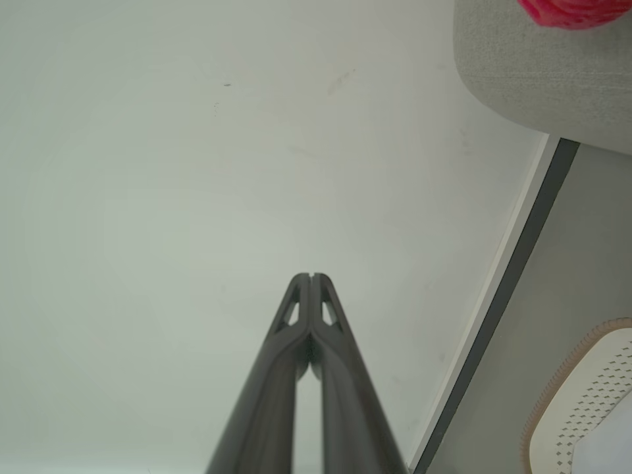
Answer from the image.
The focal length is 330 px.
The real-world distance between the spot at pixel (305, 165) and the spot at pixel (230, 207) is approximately 15.2 centimeters.
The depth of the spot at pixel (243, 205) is 56.7 centimeters.
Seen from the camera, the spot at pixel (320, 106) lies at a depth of 51.3 centimeters.
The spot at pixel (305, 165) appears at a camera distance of 54.7 centimeters.
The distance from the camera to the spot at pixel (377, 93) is 51.1 centimeters.
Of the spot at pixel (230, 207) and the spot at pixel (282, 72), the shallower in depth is the spot at pixel (282, 72).
